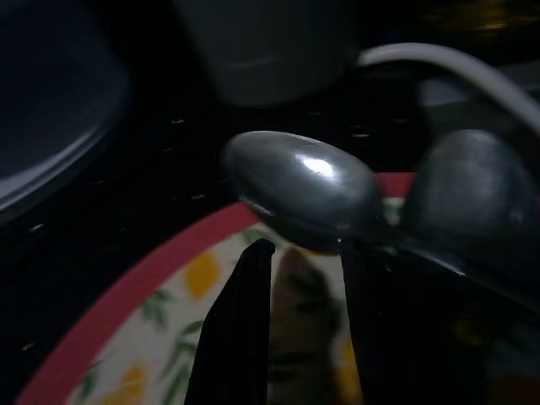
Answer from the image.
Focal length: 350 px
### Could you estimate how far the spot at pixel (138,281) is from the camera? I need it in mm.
About 143mm from the camera.

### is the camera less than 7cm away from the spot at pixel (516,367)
No.

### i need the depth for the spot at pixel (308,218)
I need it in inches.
Depth: 4.9in.

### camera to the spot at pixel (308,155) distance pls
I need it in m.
Looks like 0.128m.

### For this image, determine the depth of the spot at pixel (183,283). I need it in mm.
It's 139mm away.

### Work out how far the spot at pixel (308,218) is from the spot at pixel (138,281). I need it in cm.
Roughly 7.6cm in a straight line.

